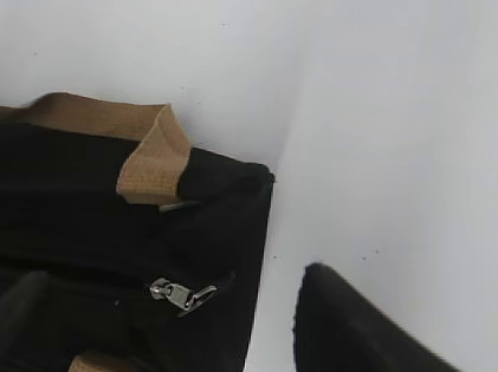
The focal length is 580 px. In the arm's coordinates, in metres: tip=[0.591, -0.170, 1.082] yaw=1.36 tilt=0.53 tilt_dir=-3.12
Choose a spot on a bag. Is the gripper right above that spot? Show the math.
Bag: pixel (90, 193)
Where the gripper would land: (214, 277)
Offset right in the picture ≈ -0.050 m
Offset up in the picture ≈ 0.037 m
Picture right, in the arm's axes = (cos(yaw), sin(yaw)) = (cos(1.36), sin(1.36)) = (0.209, 0.978)
Picture up, in the arm's axes = (-sin(yaw), cos(yaw)) = (-0.978, 0.209)
Move = offset right × picture right + offset up × picture up = -0.050 × (0.209, 0.978) + 0.037 × (-0.978, 0.209) = (-0.047, -0.041) m
Target = tip + move = (0.591, -0.170) + (-0.047, -0.041) = (0.544, -0.211) m
Distance to move = √((-0.047)² + (-0.041)²) = 0.062 m
Lined up (within 0.02 m)? 0.062 ≥ 0.02, so no
